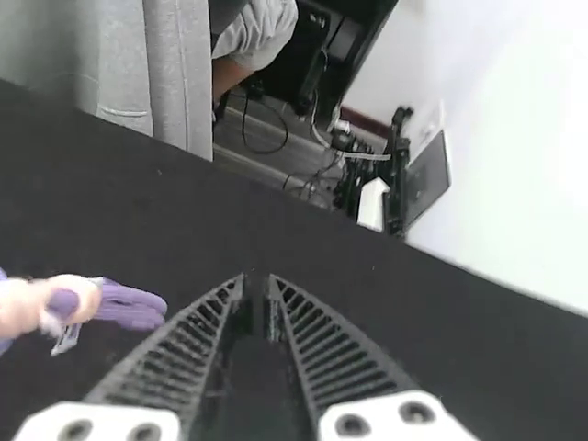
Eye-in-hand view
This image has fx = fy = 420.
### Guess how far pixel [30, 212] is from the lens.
The depth is 12.7 inches.

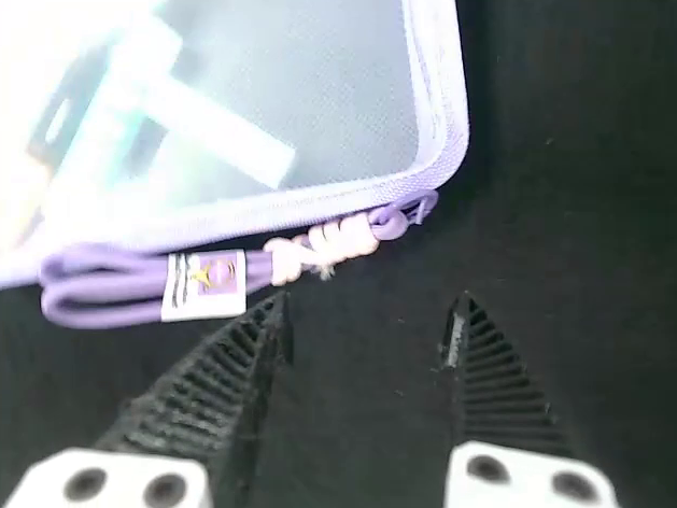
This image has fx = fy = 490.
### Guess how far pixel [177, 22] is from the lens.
The depth is 7.4 inches.

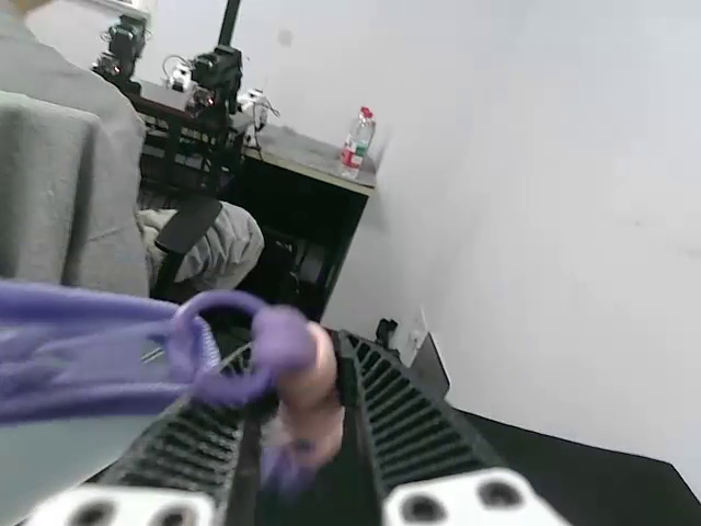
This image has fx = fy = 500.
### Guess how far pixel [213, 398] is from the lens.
The depth is 3.8 inches.

